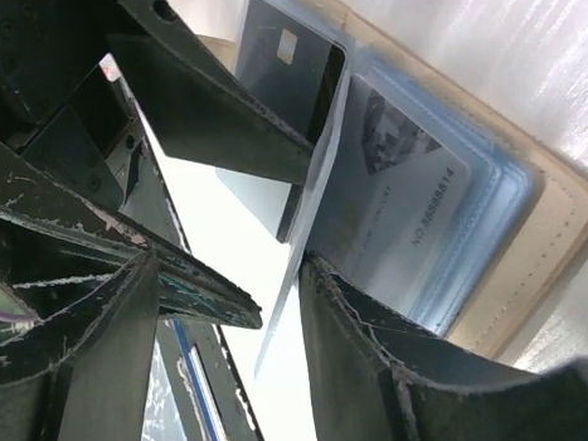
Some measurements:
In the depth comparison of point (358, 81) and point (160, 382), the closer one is point (358, 81).
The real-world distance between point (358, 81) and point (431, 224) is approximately 5.1 centimetres.
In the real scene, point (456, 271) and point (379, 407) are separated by 8.7 centimetres, point to point.
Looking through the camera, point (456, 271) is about 14.8 centimetres away.
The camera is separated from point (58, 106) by 17.7 centimetres.
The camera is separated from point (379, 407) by 6.7 centimetres.
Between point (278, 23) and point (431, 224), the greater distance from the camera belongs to point (278, 23).
